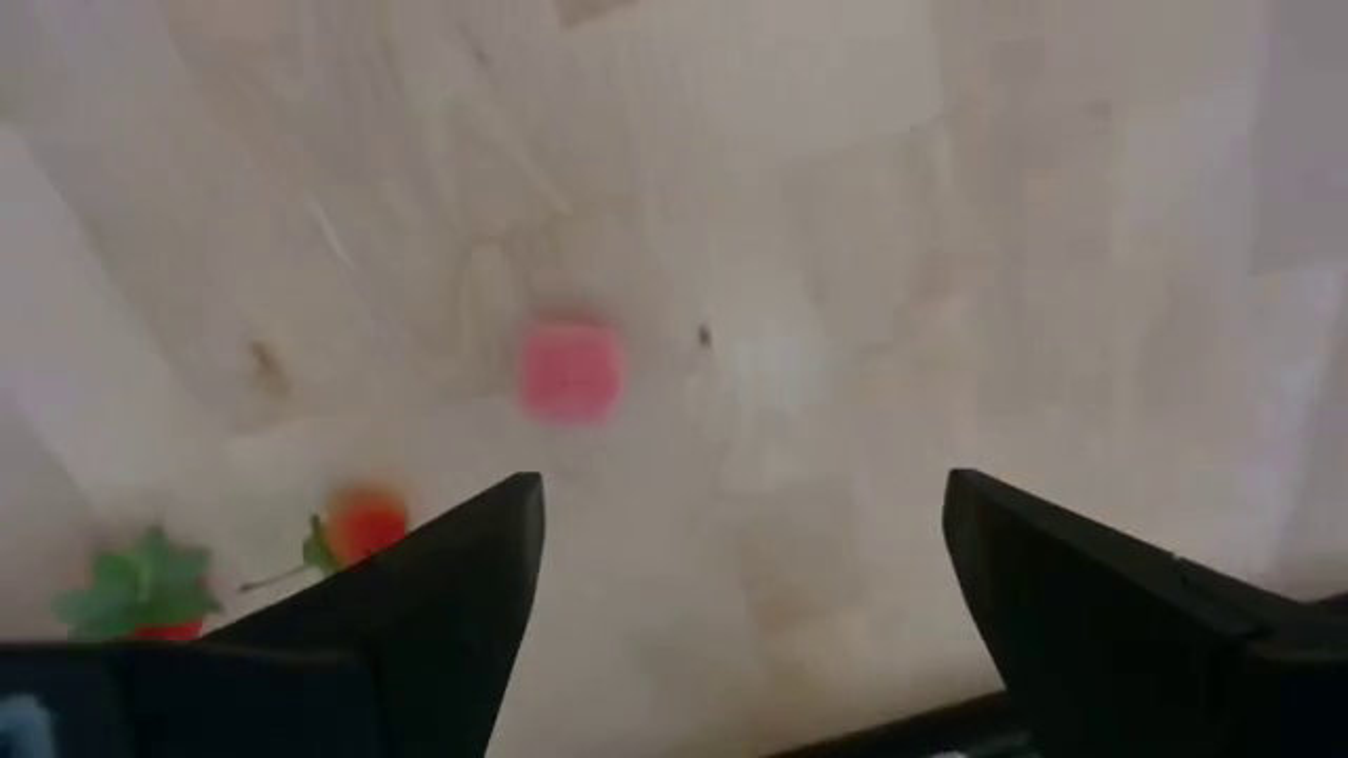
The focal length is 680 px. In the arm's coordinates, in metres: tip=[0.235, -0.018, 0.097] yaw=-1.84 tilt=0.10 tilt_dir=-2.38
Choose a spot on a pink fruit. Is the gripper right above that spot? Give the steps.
Pink fruit: pixel (569, 369)
Spot straight below the gripper: (681, 302)
Offset right in the image ≈ -0.035 m
Offset up in the image ≈ -0.021 m
Image right, in the arm's axes = (cos(yaw), sin(yaw)) = (cos(-1.84), sin(-1.84)) = (-0.266, -0.964)
Image up, in the arm's axes = (-sin(yaw), cos(yaw)) = (0.964, -0.266)
Move = offset right × image right + offset up × image up = -0.035 × (-0.266, -0.964) + (-0.021) × (0.964, -0.266) = (-0.011, 0.039) m
Goal = tip + move = (0.235, -0.018) + (-0.011, 0.039) = (0.224, 0.021) m
Length of the move = √((-0.011)² + 0.039²) = 0.041 m
Lined up (within 0.02 m)? 0.041 ≥ 0.02, so no
